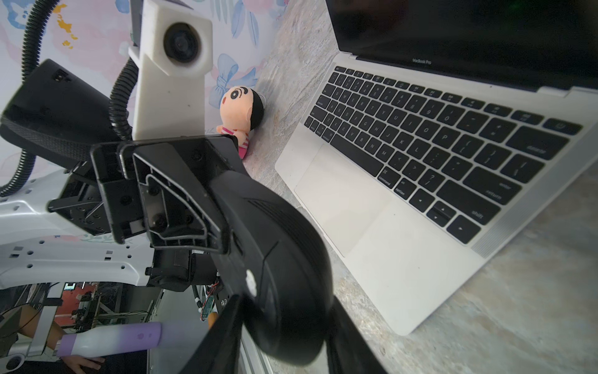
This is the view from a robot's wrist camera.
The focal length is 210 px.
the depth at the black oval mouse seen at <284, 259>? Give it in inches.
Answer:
Estimated at 2.9 inches.
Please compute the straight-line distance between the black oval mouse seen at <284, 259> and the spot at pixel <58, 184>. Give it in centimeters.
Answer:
~29.3 centimeters
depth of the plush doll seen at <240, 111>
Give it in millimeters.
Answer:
Maybe 475 millimeters.
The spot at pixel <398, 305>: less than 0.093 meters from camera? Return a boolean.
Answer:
False
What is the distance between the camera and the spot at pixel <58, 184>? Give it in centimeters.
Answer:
22.8 centimeters.
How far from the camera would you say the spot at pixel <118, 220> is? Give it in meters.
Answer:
0.140 meters or so.
